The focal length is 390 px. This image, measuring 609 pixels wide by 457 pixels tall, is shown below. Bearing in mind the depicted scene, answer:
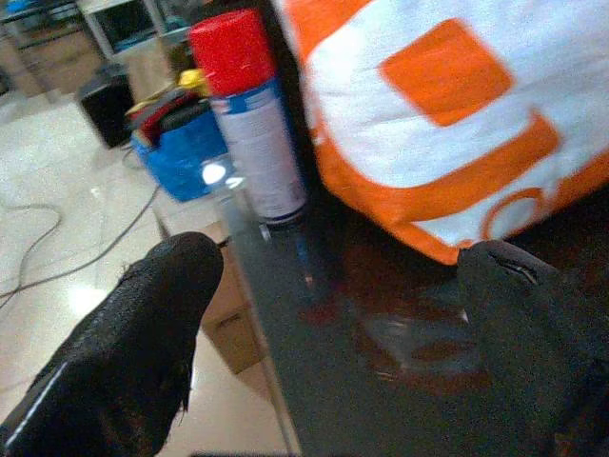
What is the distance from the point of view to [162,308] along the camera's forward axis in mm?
71

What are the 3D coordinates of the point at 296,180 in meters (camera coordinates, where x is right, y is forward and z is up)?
(-0.012, 0.402, 0.050)

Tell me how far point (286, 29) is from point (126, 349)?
0.289 m

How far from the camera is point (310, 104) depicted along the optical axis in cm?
31.3

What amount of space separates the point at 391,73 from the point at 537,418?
0.212 metres

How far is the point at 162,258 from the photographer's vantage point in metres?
0.080

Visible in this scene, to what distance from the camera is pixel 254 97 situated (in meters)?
0.332

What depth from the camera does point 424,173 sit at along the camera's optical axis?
0.887 ft

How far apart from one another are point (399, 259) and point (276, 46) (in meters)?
0.217

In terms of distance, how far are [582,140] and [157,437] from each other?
316mm

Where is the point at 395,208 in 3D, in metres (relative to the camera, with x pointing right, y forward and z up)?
(0.067, 0.300, 0.016)

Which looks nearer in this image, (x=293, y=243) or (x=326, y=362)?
(x=326, y=362)

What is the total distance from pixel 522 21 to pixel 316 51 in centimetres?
12.4

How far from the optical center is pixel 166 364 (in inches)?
2.81

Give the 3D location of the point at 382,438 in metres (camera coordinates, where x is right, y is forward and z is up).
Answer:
(0.047, 0.244, -0.132)

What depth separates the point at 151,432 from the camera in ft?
0.219

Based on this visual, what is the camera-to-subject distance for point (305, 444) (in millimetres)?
255

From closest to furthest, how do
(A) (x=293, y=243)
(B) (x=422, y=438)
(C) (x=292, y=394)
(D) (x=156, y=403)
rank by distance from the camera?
(D) (x=156, y=403) < (B) (x=422, y=438) < (C) (x=292, y=394) < (A) (x=293, y=243)

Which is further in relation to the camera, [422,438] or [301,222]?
[301,222]

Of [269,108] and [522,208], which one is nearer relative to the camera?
[522,208]

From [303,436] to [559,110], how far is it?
27.2 cm

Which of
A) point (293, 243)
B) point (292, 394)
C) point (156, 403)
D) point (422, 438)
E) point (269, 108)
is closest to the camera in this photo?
point (156, 403)

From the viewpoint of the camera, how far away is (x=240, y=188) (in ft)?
1.624
